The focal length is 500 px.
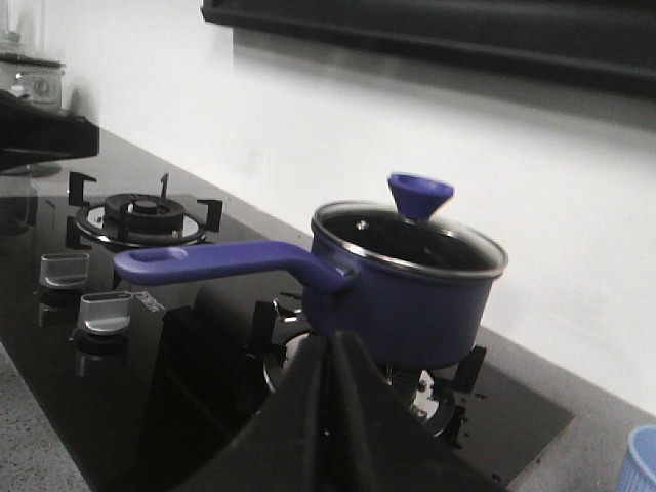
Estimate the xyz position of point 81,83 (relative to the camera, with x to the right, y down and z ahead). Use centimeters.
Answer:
(-73.8, -44.6, 149.1)

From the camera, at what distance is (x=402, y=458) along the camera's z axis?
6.2cm

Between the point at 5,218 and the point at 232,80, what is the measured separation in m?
0.503

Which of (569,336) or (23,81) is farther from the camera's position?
(23,81)

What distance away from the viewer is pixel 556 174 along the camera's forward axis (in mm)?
602

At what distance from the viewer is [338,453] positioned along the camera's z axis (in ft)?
0.259

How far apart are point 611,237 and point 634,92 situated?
0.539 ft

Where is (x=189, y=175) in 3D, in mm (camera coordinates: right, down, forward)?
(-318, -132, 1118)

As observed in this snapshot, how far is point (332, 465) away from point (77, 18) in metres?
1.708

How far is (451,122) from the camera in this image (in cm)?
68.8

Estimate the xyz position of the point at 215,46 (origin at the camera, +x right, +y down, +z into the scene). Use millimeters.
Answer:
(-239, -387, 1036)

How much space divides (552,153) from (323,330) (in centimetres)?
38.2

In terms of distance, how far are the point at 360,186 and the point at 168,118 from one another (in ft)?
1.983

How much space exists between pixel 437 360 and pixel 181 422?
0.649 feet

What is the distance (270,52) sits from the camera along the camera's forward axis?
92.6 centimetres

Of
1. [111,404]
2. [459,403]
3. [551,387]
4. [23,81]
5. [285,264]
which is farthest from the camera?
[23,81]

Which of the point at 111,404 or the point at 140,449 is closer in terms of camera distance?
the point at 140,449

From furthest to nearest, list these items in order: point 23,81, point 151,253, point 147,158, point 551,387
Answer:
point 23,81 > point 147,158 > point 551,387 > point 151,253

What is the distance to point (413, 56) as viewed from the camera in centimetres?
64.4

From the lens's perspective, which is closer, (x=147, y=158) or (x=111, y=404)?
(x=111, y=404)

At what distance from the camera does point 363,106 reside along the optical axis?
2.594 ft

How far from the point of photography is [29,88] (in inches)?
52.53

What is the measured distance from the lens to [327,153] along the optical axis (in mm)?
852
